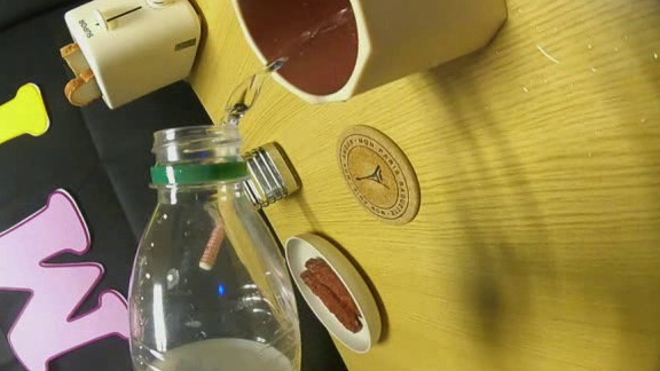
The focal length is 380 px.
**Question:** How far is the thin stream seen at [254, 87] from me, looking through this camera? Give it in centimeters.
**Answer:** 40.8 centimeters.

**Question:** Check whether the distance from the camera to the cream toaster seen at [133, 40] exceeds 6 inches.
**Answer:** Yes.

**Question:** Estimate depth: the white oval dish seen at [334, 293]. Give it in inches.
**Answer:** 18.1 inches.

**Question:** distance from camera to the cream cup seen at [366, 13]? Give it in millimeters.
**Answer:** 100 millimeters.

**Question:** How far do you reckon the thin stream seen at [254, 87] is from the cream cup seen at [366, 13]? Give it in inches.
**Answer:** 12.9 inches.

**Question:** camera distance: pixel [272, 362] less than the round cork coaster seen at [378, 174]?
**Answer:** Yes.

